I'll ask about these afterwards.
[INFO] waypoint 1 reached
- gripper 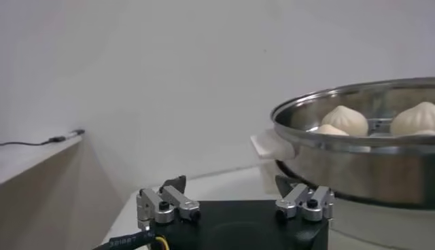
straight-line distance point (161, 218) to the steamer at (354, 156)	19 centimeters
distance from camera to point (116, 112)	62 centimeters
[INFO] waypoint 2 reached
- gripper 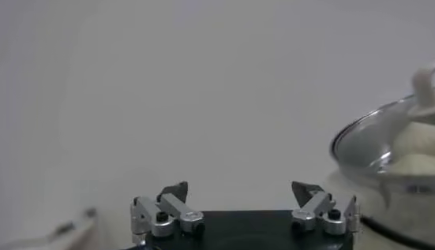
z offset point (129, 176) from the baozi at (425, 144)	29 centimeters
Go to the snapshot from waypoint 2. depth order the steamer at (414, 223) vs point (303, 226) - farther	the steamer at (414, 223)
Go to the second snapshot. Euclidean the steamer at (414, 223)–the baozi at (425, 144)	15 centimeters
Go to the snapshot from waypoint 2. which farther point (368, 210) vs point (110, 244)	point (110, 244)
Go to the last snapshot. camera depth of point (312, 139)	59 centimeters
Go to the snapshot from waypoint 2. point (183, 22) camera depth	56 centimeters
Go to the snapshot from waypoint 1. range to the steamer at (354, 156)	22 centimeters
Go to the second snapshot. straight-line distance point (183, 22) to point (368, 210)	49 centimeters
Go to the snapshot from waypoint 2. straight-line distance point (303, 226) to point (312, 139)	47 centimeters
